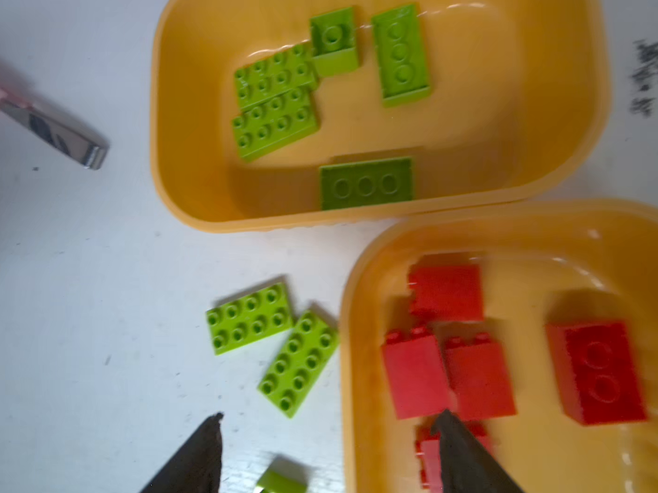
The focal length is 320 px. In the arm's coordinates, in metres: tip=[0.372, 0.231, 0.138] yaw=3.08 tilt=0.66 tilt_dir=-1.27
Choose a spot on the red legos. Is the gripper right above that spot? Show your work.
Red legos: at (414, 374)
Spot straight below the gripper: (370, 370)
Gap right in the picture ≈ 0.024 m
Gap up in the picture ≈ -0.003 m
Picture right, in the arm's axes = (cos(yaw), sin(yaw)) = (cos(3.08), sin(3.08)) = (-0.998, 0.062)
Picture up, in the arm's axes = (-sin(yaw), cos(yaw)) = (-0.062, -0.998)
Move = gap right * picture right + gap up * picture up = 0.024 * (-0.998, 0.062) + (-0.003) * (-0.062, -0.998) = (-0.024, 0.004) m
Goal = tip + move = (0.372, 0.231) + (-0.024, 0.004) = (0.348, 0.235) m
Length of the move = sqrt((-0.024)^2 + 0.004^2) = 0.024 m
Lined up (within 0.02 m)? 0.024 >= 0.02, so no
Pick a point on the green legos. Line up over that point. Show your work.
Green legos: at (274, 122)
Spot straight below the gripper: (370, 370)
Gap right in the picture ≈ -0.072 m
Gap up in the picture ≈ 0.160 m
Picture right, in the arm's axes = (cos(yaw), sin(yaw)) = (cos(3.08), sin(3.08)) = (-0.998, 0.062)
Picture up, in the arm's axes = (-sin(yaw), cos(yaw)) = (-0.062, -0.998)
Move = gap right * picture right + gap up * picture up = -0.072 * (-0.998, 0.062) + 0.160 * (-0.062, -0.998) = (0.062, -0.164) m
Goal = tip + move = (0.372, 0.231) + (0.062, -0.164) = (0.434, 0.067) m
Length of the move = sqrt(0.062^2 + (-0.164)^2) = 0.175 m
Lined up before moving (within 0.02 m)? 0.175 >= 0.02, so no
